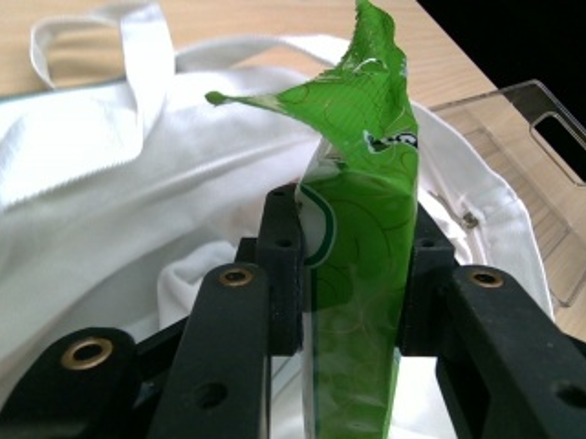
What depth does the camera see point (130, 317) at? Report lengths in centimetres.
18.9 cm
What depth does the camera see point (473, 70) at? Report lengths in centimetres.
55.1 cm
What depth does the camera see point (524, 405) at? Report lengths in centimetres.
4.9 cm
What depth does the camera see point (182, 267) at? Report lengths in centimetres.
19.9 cm
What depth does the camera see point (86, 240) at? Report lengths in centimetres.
15.8 cm
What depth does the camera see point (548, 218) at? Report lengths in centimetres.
42.4 cm
